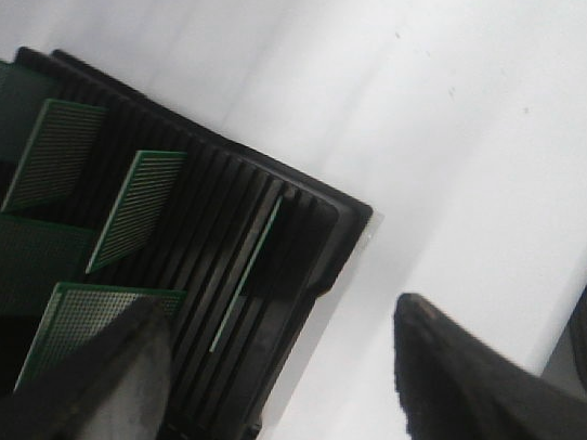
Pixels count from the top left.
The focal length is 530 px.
| depth to the spot at (206, 389) (millimetres) | 290 |
| spatial distance the spot at (398, 312) to the spot at (203, 33) (millimetres) | 291 |
| the spot at (203, 33) vs the spot at (398, 312) farther | spot at (203, 33) |
| farther item, the spot at (470, 140) vs the spot at (83, 60) | spot at (83, 60) |
| camera range to the spot at (61, 258) (millimetres) | 319 |
